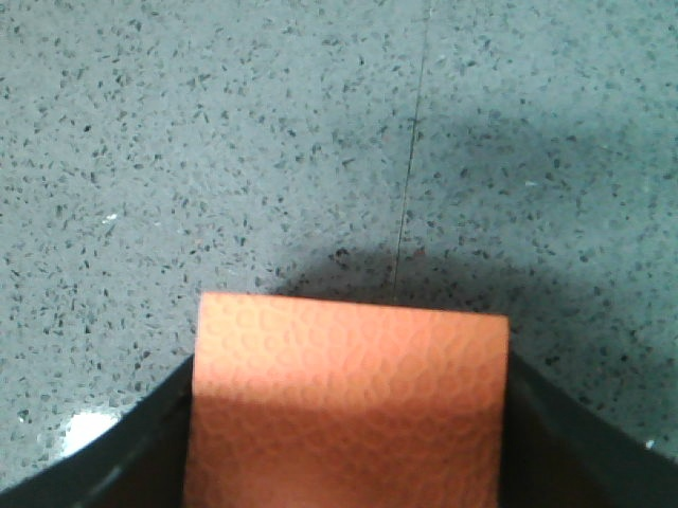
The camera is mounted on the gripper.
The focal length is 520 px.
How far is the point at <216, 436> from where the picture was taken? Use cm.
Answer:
9.3 cm
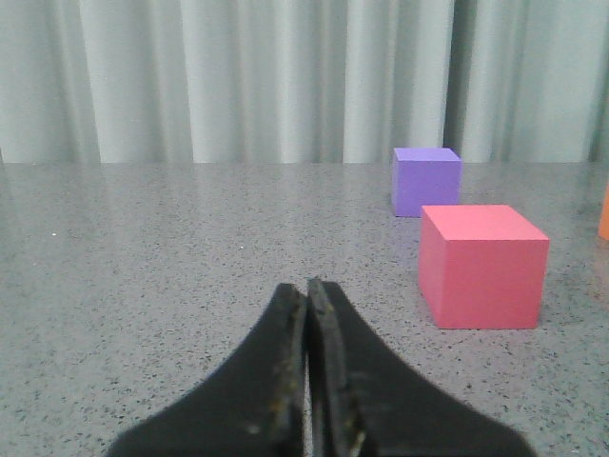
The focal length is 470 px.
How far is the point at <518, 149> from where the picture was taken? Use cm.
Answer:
72.4 cm
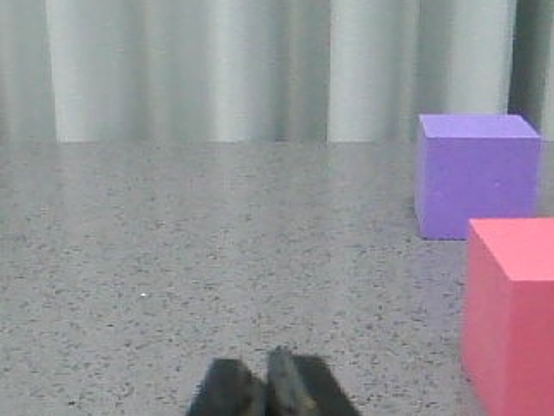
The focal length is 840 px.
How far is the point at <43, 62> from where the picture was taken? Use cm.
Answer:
71.7 cm
